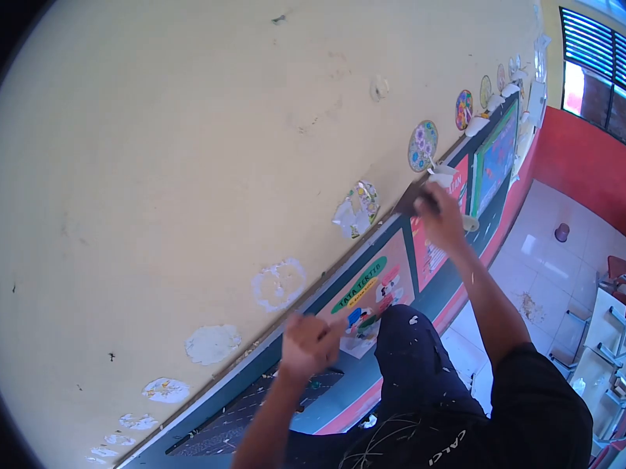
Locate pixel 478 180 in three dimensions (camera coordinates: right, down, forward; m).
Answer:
(0.571, -0.196, 0.676)

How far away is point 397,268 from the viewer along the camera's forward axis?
59.5cm

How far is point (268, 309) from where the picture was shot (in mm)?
404

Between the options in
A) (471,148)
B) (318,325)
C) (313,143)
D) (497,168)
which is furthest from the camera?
(497,168)

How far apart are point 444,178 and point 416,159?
0.078 metres

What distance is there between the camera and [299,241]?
0.372 m

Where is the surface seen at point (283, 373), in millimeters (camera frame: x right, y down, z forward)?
(-54, 227, 346)

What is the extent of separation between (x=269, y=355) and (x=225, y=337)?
114 millimetres

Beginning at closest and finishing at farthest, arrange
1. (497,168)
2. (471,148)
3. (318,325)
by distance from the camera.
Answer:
(318,325), (471,148), (497,168)

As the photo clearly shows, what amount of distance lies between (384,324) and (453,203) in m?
0.441

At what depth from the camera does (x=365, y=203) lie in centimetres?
42.2

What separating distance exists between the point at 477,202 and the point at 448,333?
72.86 inches

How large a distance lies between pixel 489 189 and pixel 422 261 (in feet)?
1.571

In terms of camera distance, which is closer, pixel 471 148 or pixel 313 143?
pixel 313 143

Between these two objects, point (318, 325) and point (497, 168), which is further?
point (497, 168)

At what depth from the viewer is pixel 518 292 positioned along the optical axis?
1.843 m

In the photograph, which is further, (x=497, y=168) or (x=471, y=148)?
(x=497, y=168)

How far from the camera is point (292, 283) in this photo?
409 mm

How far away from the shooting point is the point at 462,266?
0.324 m

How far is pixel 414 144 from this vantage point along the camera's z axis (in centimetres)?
42.4

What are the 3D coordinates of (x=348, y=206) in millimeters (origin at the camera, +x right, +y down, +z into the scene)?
(60, -47, 399)

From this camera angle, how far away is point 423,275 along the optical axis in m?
0.763

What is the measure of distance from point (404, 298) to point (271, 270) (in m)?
0.536
